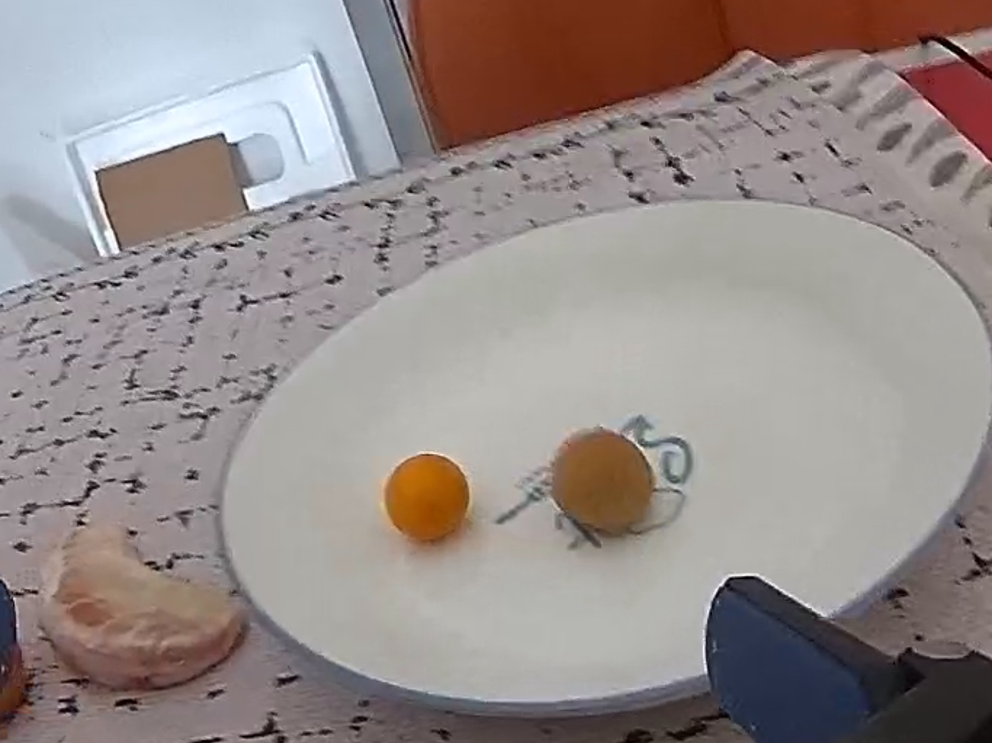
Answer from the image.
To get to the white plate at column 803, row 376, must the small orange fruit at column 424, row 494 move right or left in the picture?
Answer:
right
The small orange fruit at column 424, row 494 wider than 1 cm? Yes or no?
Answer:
yes
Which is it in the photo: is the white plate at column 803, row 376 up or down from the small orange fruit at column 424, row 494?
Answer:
up
